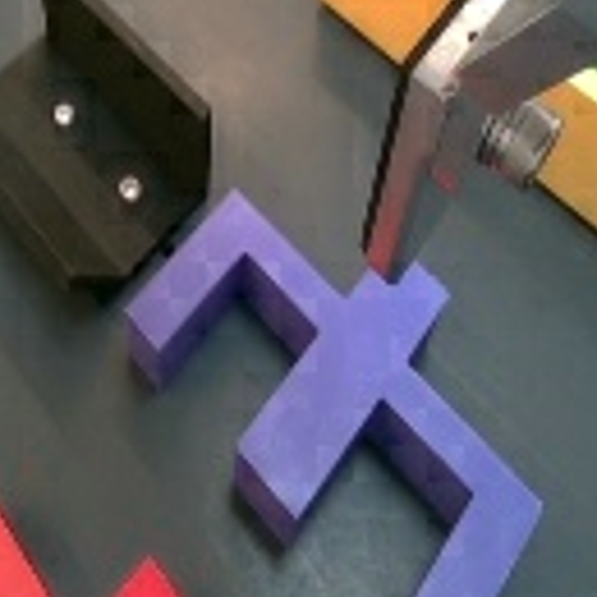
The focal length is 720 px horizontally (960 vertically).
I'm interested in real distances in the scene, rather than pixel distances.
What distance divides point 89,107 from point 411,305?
0.180m

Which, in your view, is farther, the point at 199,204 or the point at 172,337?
the point at 199,204

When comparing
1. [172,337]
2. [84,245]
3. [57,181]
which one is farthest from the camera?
[57,181]

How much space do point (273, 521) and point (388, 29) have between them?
213 millimetres

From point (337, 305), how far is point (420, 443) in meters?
0.052

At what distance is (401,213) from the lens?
13.3cm

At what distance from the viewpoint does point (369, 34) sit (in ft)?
1.325

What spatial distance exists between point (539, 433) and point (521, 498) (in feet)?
0.169

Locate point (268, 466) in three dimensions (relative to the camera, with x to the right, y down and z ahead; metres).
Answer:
(-0.012, 0.047, 0.274)

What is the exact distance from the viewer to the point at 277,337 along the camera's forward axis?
330 millimetres

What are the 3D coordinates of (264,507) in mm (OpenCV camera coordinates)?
(-14, 61, 288)

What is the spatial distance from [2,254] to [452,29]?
0.885 feet

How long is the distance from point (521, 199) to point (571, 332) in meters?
0.057

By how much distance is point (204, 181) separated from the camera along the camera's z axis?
0.340 metres

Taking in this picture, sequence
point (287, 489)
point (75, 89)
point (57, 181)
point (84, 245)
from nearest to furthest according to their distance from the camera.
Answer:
point (287, 489) → point (84, 245) → point (57, 181) → point (75, 89)

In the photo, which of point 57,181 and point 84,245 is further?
point 57,181

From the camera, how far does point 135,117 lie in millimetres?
349

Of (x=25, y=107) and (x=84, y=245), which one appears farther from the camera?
(x=25, y=107)

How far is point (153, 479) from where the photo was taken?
0.974 ft

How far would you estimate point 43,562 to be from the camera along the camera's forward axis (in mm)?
278

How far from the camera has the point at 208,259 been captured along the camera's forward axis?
30.5 cm

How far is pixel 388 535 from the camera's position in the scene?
0.302 m

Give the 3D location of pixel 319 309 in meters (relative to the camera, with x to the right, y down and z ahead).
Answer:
(0.008, 0.003, 0.303)
